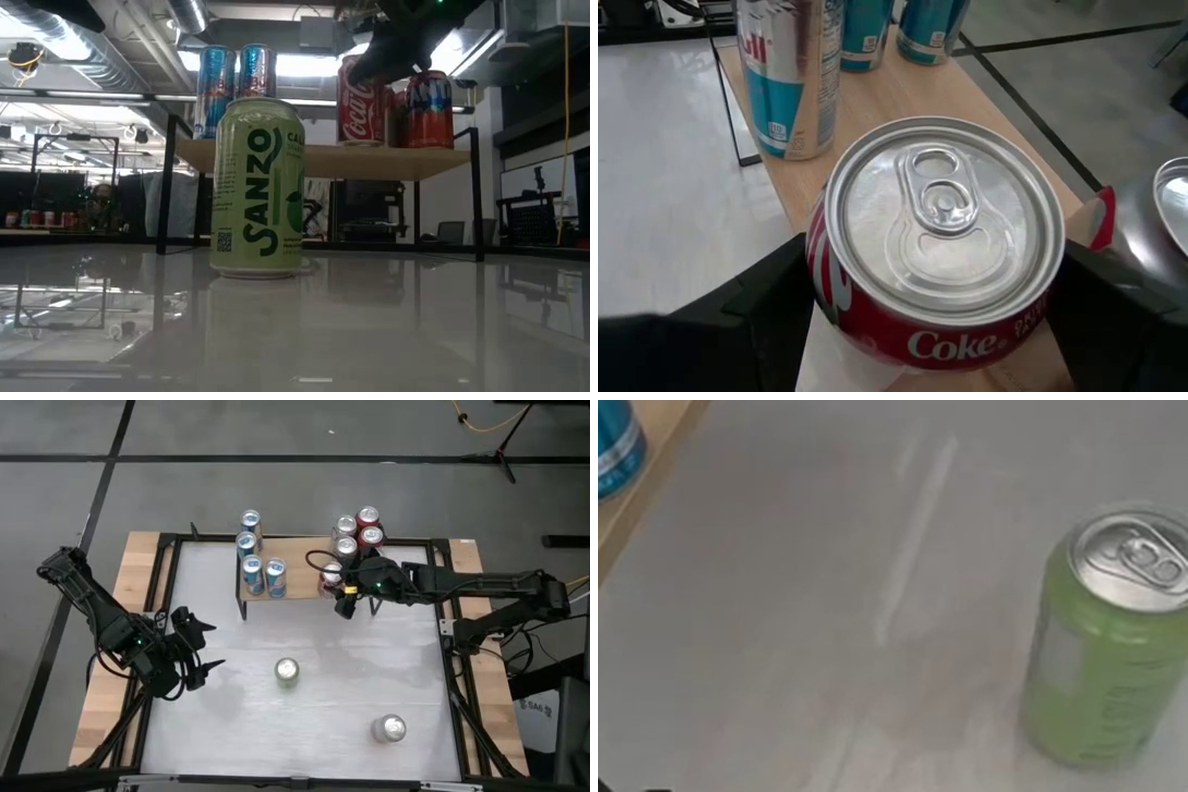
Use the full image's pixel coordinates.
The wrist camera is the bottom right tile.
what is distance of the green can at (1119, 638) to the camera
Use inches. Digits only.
10.3

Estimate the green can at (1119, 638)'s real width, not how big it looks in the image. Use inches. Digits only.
2.6

